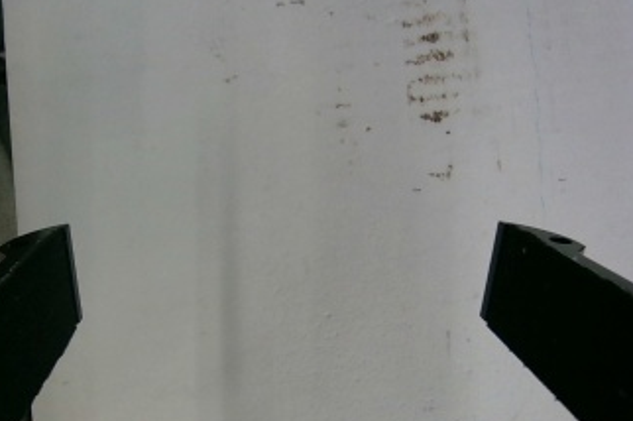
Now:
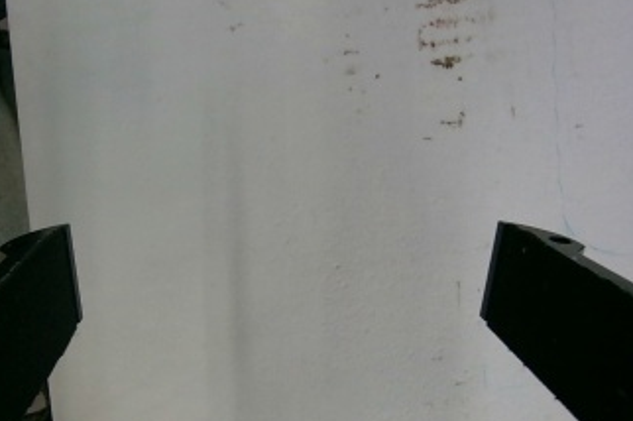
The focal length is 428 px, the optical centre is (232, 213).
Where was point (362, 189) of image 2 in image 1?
[353, 239]
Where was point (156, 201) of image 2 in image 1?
[149, 249]
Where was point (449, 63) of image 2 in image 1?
[437, 118]
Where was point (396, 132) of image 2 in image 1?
[386, 184]
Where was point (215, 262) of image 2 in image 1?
[207, 311]
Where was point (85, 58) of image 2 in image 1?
[82, 107]
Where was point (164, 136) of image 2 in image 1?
[158, 185]
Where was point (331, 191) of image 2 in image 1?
[322, 241]
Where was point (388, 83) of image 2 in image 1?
[378, 136]
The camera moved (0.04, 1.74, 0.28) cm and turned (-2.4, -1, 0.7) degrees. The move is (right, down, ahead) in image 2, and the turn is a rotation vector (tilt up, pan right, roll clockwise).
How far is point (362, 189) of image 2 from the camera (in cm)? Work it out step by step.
Match in image 1: (353, 239)
Lens distortion: small
With the camera's turn undone = (353, 239) rotated by (2.4, 1, -0.7) degrees = (361, 220)
Disparity in y = 220 - 189 = 31 px
Pixels from centre = 220 - 213 = 7 px
Depth = (focal length · move down - pixels from centre · move ahead) / disparity = (428 · 1.74 - 7 · 0.28) / 31 = (744.72 - 1.96) / 31 = 742.76 / 31 = 24.0 cm
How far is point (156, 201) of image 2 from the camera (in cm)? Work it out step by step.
Match in image 1: (149, 249)
Lens distortion: small
With the camera's turn undone = (149, 249) rotated by (2.4, 1, -0.7) degrees = (157, 232)
Disparity in y = 232 - 201 = 31 px
Pixels from centre = 232 - 213 = 19 px
Depth = (focal length · move down - pixels from centre · move ahead) / disparity = (428 · 1.74 - 19 · 0.28) / 31 = (744.72 - 5.32) / 31 = 739.4 / 31 = 23.9 cm
